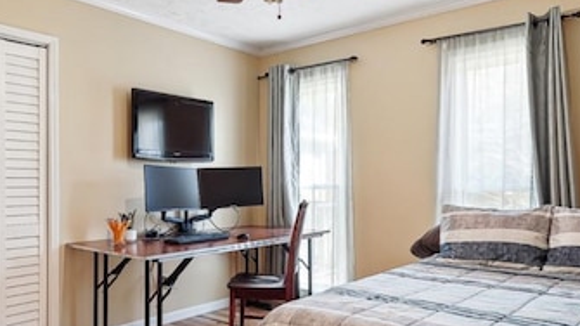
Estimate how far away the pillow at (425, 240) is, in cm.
308.7
